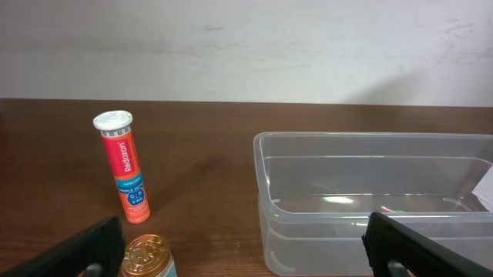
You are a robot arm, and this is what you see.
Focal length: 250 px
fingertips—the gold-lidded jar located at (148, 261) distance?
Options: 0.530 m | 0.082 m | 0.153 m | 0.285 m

0.153 m

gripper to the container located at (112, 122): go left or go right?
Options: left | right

left

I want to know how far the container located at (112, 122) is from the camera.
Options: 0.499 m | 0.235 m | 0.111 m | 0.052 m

0.235 m

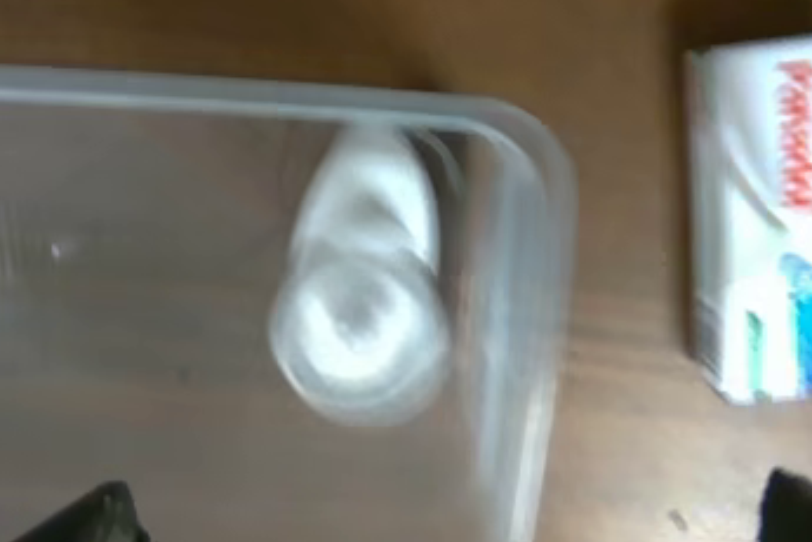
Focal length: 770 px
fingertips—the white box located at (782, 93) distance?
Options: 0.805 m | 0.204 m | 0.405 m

0.204 m

